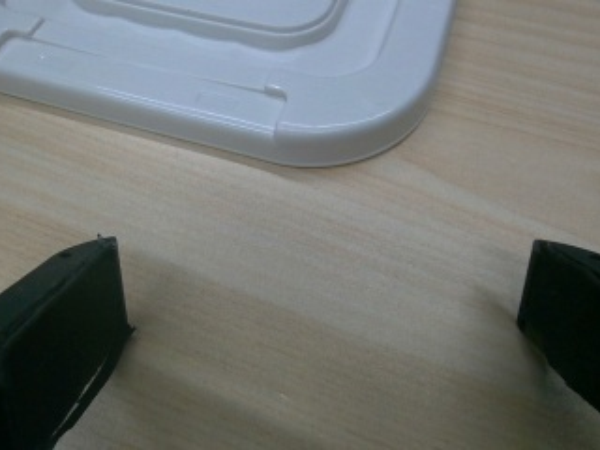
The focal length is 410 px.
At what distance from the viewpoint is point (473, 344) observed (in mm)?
96

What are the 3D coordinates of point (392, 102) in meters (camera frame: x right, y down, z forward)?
(0.025, -0.034, 0.113)

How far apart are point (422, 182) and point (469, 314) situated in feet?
0.124

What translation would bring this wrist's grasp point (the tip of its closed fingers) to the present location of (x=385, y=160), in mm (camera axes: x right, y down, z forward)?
(20, -25, 7)

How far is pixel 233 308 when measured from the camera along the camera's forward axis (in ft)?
0.323

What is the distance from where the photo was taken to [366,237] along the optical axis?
0.354 ft

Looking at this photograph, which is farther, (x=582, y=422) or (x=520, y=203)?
(x=520, y=203)

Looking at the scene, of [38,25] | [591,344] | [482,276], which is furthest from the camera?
[38,25]

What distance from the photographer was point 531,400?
0.299 ft

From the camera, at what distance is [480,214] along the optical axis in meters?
0.112

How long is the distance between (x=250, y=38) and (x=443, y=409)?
0.117 m

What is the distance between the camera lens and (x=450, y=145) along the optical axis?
0.401 feet

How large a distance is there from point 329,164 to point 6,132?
0.325ft

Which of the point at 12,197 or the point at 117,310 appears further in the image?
the point at 12,197

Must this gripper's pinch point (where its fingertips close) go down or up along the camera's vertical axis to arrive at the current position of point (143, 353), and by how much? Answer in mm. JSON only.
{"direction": "down", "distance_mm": 23}

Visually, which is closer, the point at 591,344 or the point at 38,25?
the point at 591,344

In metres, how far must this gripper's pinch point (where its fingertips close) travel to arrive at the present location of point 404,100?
0.048

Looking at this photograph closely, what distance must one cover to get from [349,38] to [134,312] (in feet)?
0.347

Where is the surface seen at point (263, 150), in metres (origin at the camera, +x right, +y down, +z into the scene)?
(-0.010, -0.021, 0.114)

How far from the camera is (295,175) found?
0.116 meters

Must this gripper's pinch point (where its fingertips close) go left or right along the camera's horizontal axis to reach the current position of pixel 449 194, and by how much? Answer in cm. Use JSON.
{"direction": "right", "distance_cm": 3.7}

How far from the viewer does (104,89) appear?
0.116 m

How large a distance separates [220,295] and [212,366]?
1.7cm

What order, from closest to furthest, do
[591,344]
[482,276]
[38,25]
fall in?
[591,344]
[482,276]
[38,25]

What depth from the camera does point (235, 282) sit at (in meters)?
0.101

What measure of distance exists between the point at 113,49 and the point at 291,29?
56mm

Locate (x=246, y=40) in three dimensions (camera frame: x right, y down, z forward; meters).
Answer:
(-0.017, -0.059, 0.130)
